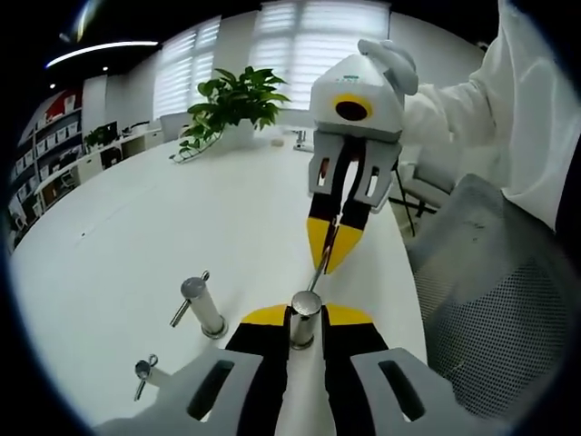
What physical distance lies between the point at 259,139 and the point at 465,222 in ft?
3.241

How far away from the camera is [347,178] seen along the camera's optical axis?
1.715 ft

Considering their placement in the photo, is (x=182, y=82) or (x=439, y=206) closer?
(x=439, y=206)

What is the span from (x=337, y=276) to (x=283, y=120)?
235.7 cm

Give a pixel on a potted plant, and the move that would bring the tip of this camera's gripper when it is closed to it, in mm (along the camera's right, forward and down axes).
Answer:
[231, 95], offset (-257, 433, -510)

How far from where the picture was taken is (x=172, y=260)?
20.6 cm

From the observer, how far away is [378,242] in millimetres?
285

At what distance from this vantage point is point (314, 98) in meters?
0.116

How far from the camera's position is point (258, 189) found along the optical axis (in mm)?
404

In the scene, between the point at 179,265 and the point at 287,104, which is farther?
the point at 287,104

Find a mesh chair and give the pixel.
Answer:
[490, 300]

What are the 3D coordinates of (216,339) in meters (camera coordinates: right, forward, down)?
(-0.078, 0.138, 0.107)

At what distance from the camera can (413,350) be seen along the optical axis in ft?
0.451

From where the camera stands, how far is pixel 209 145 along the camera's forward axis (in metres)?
0.633

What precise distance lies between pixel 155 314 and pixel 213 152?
0.683 meters

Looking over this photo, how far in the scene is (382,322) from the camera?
0.557ft

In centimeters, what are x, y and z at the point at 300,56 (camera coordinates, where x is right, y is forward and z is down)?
(-3.1, 170.0, -200.3)

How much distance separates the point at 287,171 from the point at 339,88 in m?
0.435

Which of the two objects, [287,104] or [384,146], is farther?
[287,104]
